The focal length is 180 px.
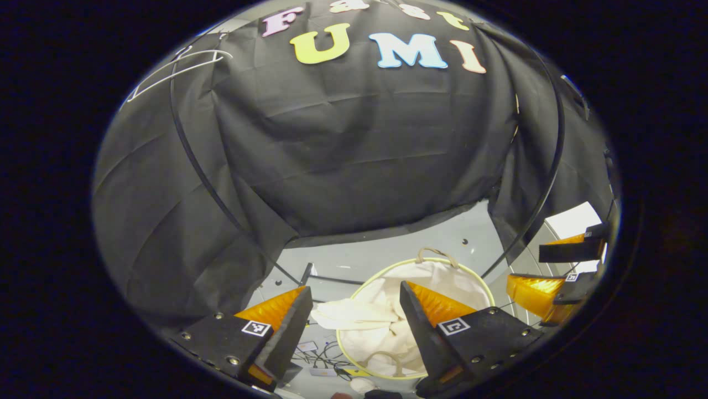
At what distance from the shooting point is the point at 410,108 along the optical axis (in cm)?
63.3

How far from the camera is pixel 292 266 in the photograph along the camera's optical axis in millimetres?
1015

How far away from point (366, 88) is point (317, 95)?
8.66 inches

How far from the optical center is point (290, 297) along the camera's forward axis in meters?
0.14

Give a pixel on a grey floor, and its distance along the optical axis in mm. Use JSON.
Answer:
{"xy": [387, 252], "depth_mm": 985}

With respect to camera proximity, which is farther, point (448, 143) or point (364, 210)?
point (364, 210)

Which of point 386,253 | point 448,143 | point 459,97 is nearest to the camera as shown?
point 459,97

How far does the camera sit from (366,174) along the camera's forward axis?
863mm

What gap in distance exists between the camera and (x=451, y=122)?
650 mm

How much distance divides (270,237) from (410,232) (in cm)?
88.1

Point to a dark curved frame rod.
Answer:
(191, 155)

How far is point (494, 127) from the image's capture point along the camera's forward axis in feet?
2.11

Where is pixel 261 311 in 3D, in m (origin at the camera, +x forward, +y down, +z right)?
(0.102, 0.100, -0.074)

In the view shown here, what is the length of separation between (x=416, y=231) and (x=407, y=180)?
39.5 cm

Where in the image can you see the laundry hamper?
[480, 282]

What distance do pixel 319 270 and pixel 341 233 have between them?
1.056 feet

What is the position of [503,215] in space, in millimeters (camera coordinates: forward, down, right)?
(879, 103, 1016)

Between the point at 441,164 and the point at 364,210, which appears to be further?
the point at 364,210

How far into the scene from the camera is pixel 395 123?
68.7cm

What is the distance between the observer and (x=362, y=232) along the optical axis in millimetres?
1129
